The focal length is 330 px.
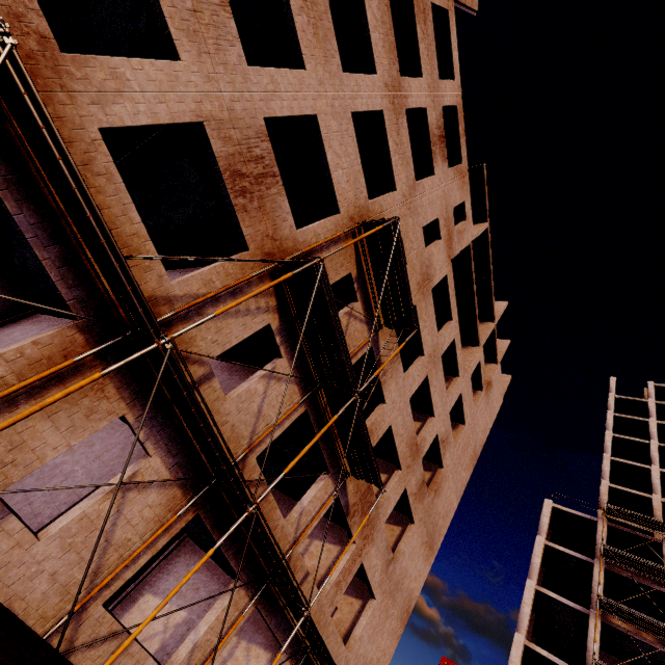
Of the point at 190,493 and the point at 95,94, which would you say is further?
the point at 190,493

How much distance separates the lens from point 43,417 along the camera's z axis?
5598 millimetres

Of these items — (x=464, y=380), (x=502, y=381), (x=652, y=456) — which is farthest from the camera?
(x=652, y=456)

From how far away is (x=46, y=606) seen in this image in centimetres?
581

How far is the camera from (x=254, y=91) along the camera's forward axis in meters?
8.24

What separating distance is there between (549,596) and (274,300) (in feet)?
106

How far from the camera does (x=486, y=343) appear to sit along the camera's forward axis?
2819cm

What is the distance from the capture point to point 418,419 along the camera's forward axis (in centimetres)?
1930

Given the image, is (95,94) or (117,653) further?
(95,94)

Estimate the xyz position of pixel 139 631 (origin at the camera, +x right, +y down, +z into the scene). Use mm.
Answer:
(-3095, 4798, 5340)

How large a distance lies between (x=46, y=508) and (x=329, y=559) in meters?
9.93

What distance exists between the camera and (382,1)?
12.0 metres

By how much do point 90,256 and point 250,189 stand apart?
400 centimetres

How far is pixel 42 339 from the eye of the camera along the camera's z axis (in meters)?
5.52

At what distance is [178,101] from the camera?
6.89 meters

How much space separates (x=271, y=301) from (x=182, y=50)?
5667mm

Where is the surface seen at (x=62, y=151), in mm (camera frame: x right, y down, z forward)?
(-3523, -2369, 4344)

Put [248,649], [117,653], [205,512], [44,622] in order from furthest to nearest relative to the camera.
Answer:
[248,649]
[205,512]
[44,622]
[117,653]

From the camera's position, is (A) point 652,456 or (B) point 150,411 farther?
(A) point 652,456

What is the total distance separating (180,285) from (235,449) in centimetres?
434

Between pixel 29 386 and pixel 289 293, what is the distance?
19.5ft

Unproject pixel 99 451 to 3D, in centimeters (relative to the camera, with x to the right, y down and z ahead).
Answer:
(-709, 362, 1011)

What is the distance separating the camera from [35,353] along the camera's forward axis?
5469 millimetres
